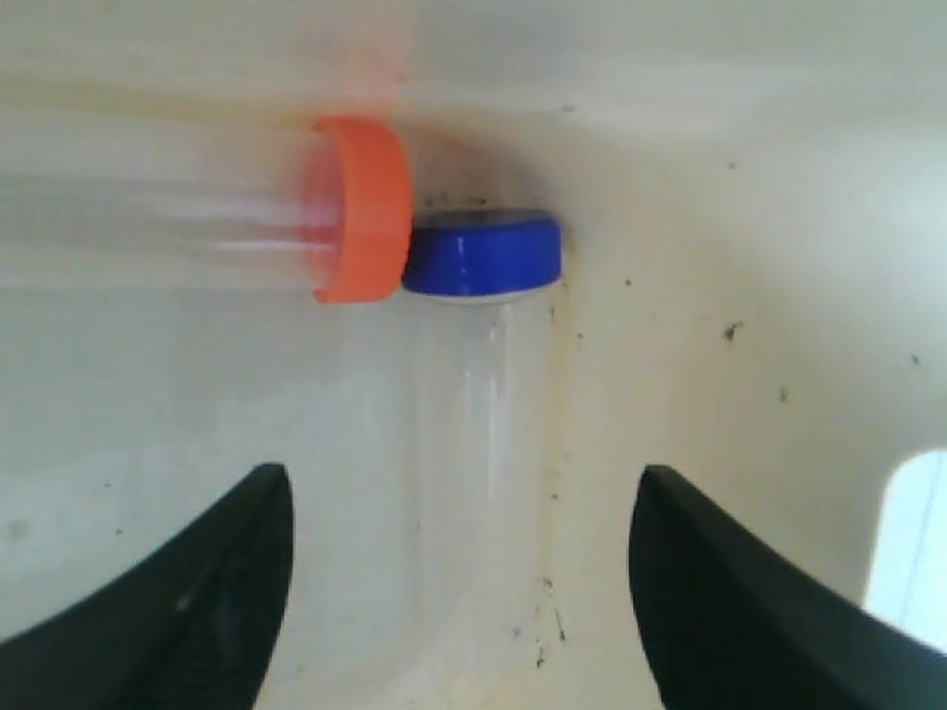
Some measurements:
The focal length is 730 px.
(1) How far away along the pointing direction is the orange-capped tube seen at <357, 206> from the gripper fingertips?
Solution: Roughly 3.2 cm.
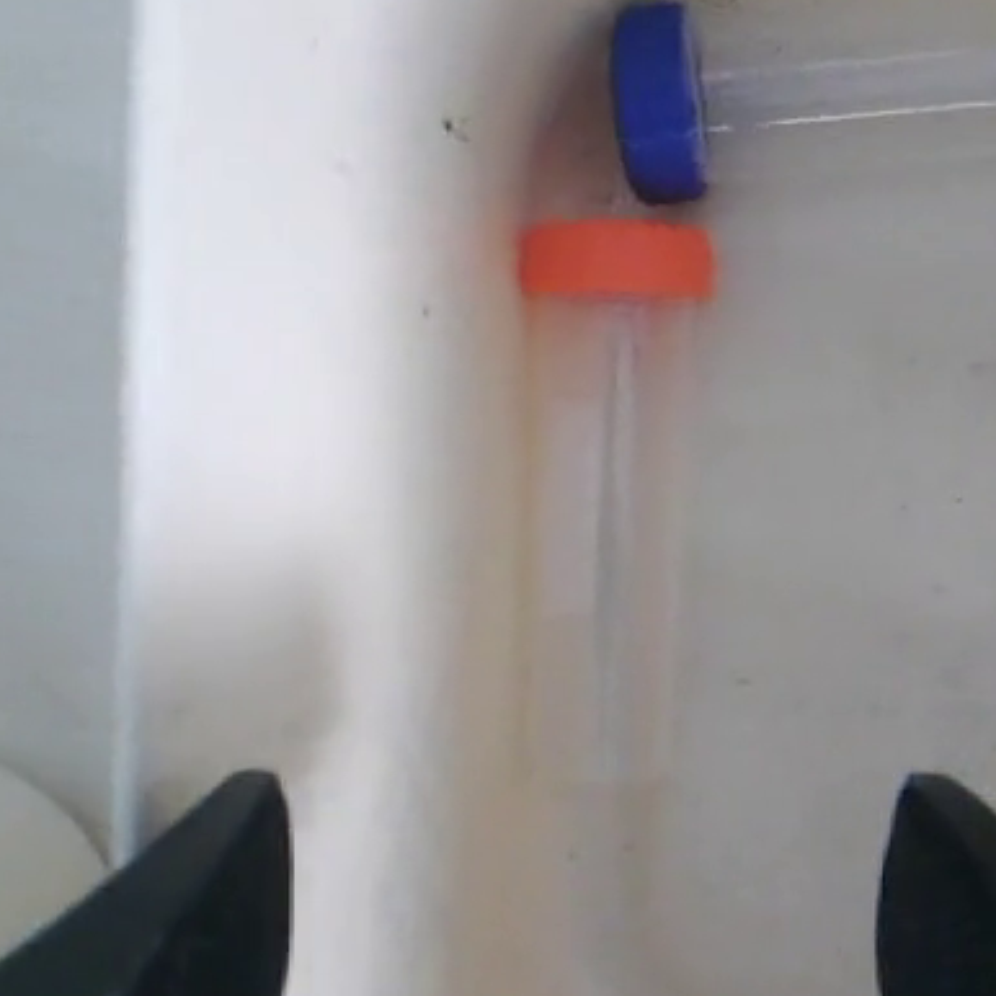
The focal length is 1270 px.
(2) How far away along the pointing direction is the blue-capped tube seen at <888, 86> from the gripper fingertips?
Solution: Roughly 14.8 cm.
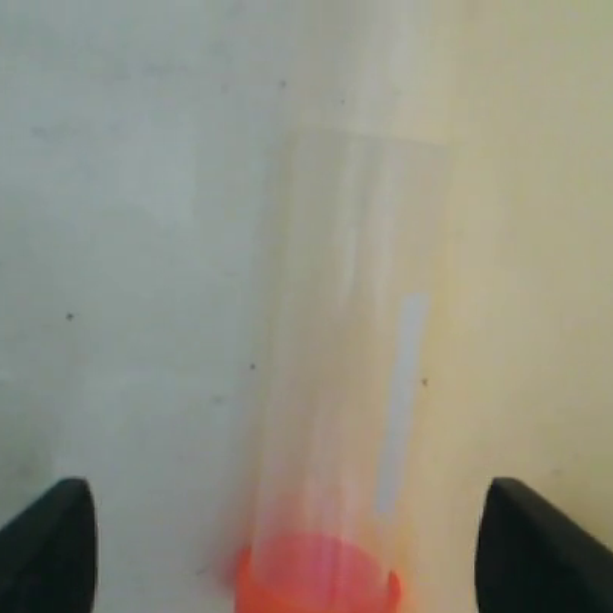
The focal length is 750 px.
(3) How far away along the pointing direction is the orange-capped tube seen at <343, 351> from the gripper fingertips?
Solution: Roughly 4.8 cm.
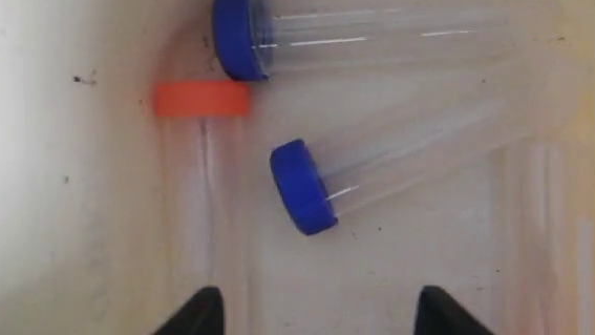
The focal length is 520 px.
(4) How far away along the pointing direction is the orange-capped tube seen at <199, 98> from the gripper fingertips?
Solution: Roughly 8.9 cm.
